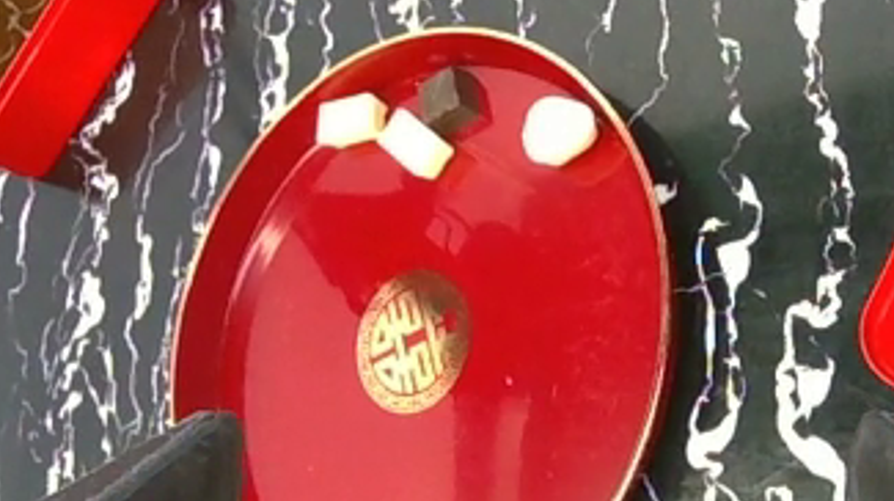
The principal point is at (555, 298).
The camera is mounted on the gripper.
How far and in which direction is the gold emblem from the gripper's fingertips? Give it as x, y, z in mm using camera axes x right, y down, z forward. (-67, 1, 373)
